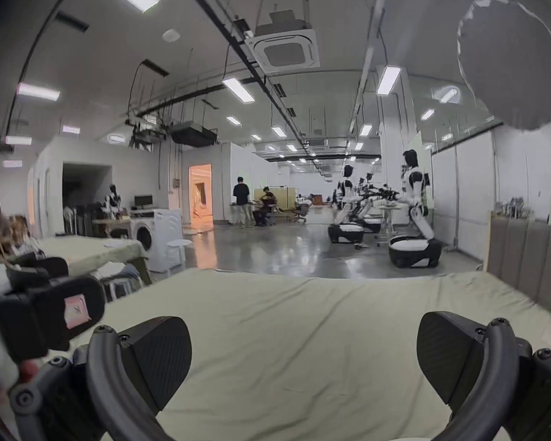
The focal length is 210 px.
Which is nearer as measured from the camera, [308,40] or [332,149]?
[308,40]

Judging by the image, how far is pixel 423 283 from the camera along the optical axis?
876 mm

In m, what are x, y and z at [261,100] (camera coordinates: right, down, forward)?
(-0.681, -4.741, 7.346)

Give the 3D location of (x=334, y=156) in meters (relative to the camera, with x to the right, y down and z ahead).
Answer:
(2.370, -2.634, 7.945)

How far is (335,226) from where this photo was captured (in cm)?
405.6

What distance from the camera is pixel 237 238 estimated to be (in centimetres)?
534.3

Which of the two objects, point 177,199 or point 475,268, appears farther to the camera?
point 177,199

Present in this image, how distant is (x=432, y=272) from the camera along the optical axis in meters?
1.997

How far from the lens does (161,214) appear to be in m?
2.624

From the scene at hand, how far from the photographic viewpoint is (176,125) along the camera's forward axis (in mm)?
6262

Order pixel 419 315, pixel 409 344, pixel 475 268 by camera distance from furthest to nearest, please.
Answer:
pixel 475 268 > pixel 419 315 > pixel 409 344

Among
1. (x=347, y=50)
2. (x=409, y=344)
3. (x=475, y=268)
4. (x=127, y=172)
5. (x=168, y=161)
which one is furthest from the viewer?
(x=168, y=161)

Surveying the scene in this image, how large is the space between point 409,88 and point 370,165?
356.4cm

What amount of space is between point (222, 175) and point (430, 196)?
6.882m

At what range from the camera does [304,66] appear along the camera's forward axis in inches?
119.42

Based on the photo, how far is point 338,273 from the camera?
2.485 metres

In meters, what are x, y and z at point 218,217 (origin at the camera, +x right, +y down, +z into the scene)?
(-2.262, -0.105, 8.006)

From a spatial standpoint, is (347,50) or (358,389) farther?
(347,50)

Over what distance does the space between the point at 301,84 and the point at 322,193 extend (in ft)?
14.266

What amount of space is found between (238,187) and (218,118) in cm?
377.9

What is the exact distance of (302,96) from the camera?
7.149 meters

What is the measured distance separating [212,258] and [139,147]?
20.553 feet

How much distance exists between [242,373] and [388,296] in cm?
71.0
